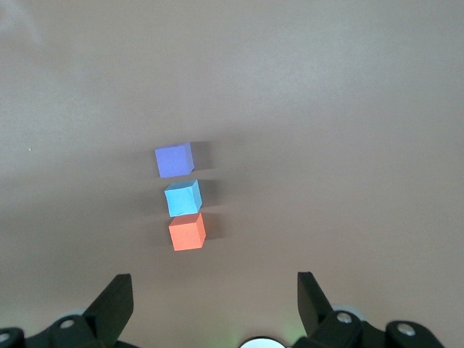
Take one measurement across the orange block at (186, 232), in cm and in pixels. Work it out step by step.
True size: about 7.8 cm
Edges: (170, 235), (204, 229)
Apparent size = sqrt((204 - 170)^2 + (235 - 229)^2) = 35 px
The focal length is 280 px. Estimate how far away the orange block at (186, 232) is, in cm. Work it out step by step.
Distance from the camera = focal length * true size / apparent size = 280 * 7.8 / 35 = 62.4 cm
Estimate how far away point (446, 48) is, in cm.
53.9
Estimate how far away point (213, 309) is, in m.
0.726
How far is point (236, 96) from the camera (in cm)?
58.8
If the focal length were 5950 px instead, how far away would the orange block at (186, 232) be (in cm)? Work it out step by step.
Distance from the camera = focal length * true size / apparent size = 5950 * 7.8 / 35 = 1326.0 cm
